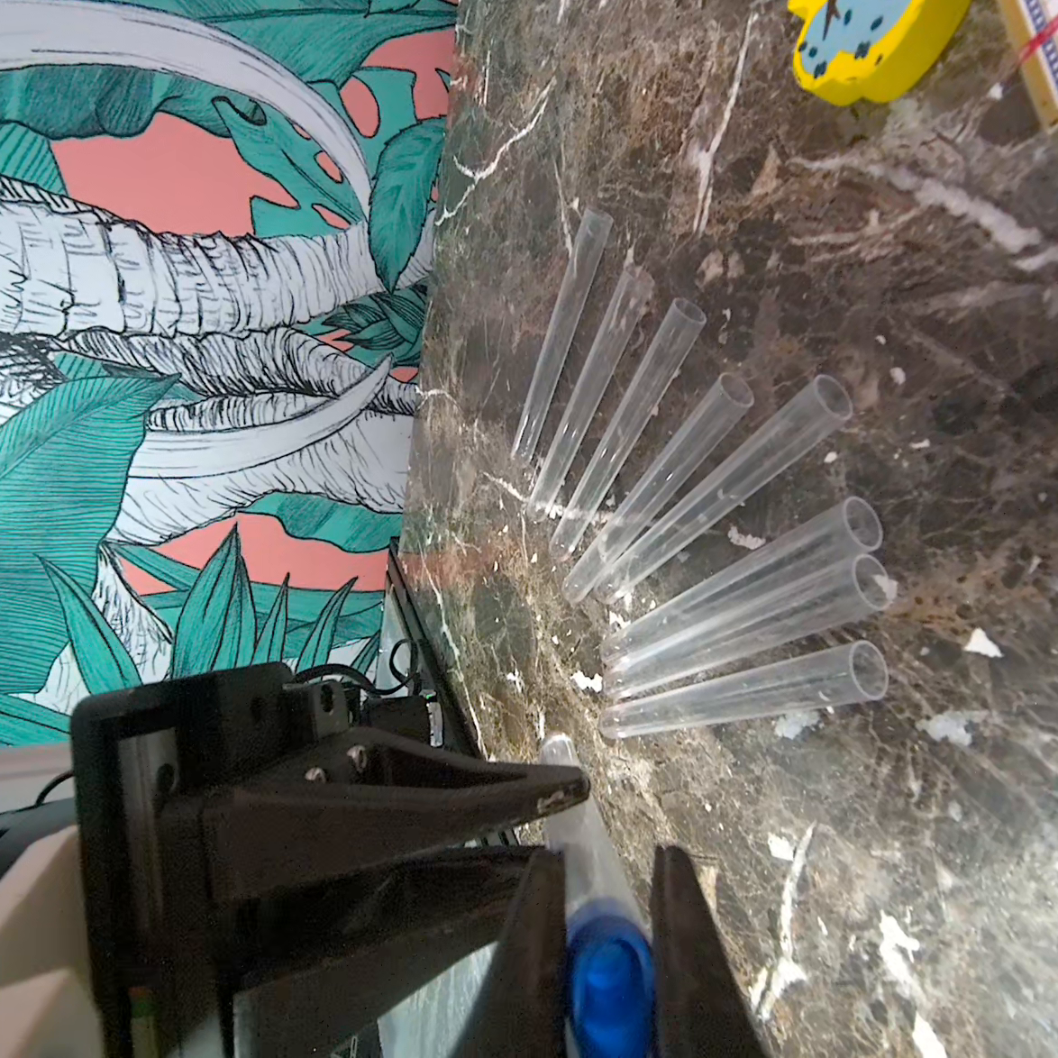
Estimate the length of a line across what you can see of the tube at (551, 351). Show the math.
Actual size ≈ 15.2 cm
Opposite edges: (516, 455), (600, 213)
Size in pixels = sqrt((600 - 516)^2 + (455 - 213)^2) = 256 px
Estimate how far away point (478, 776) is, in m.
0.163
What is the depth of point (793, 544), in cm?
19.7
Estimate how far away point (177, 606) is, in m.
0.694
